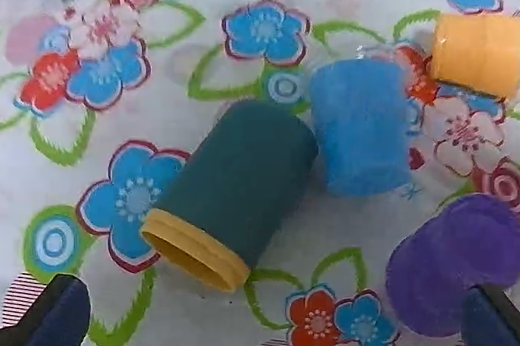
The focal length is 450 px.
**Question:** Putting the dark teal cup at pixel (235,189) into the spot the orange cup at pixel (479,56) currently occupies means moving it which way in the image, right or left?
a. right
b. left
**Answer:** a.

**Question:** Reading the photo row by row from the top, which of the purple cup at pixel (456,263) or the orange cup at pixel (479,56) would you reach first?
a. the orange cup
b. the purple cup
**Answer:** a.

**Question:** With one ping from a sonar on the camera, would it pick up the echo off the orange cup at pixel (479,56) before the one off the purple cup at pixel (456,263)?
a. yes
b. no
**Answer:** b.

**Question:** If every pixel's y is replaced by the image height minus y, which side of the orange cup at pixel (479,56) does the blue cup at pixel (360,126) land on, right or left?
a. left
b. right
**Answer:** a.

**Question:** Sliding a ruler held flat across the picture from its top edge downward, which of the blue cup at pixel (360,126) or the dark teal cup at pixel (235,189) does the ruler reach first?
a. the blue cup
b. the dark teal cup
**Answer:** a.

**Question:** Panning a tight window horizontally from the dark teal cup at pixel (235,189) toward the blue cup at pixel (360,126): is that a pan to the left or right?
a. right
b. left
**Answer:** a.

